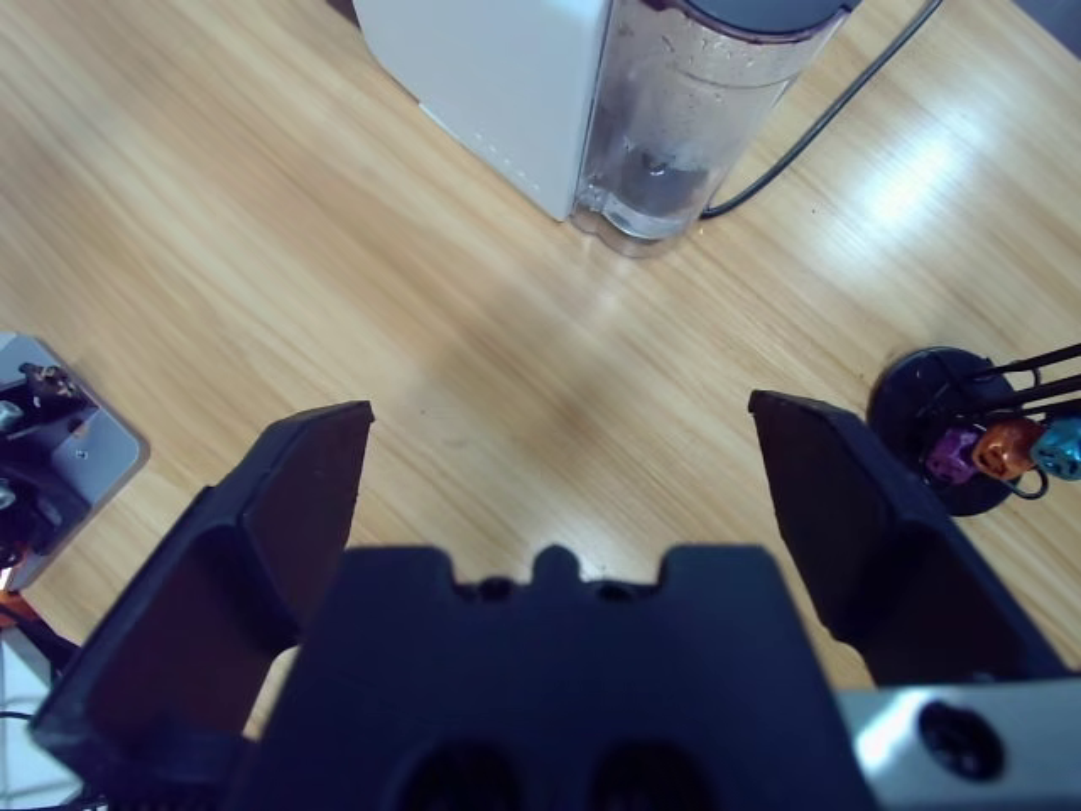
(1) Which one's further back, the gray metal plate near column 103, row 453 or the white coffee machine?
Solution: gray metal plate
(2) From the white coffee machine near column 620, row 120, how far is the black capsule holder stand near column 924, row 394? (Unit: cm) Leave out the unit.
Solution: 25.6
